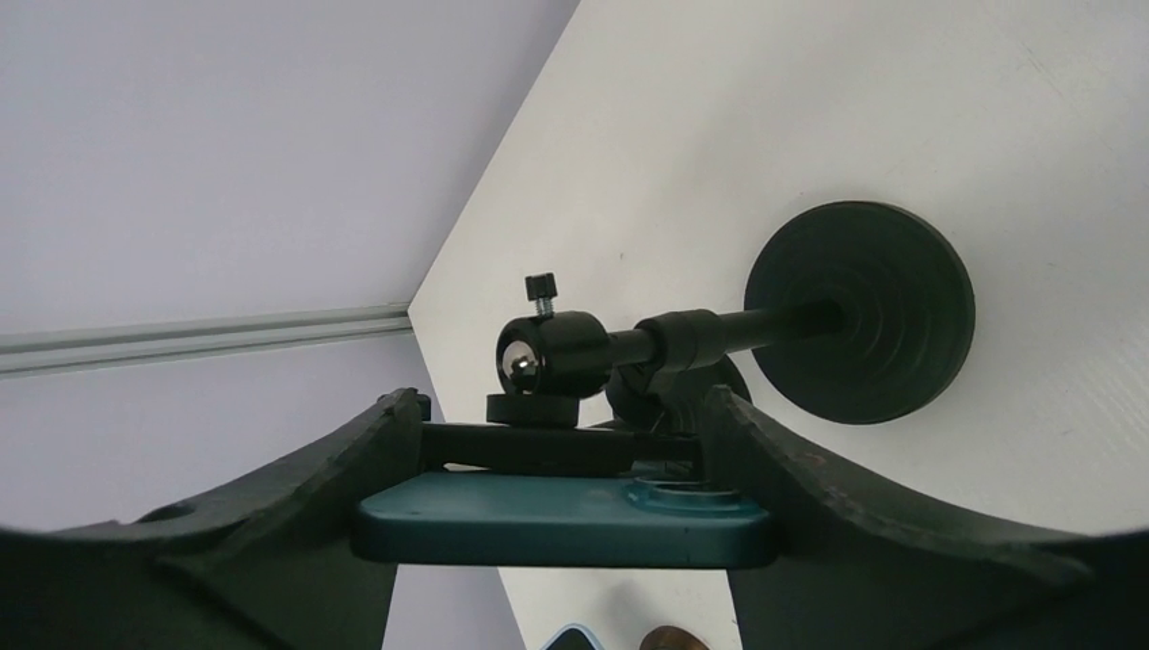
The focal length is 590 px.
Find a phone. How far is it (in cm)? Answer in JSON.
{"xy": [562, 526], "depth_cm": 8.5}
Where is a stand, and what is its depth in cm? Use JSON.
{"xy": [861, 312], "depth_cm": 28.2}
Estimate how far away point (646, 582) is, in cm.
45.0
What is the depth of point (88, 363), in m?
0.590
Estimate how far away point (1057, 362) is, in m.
0.237
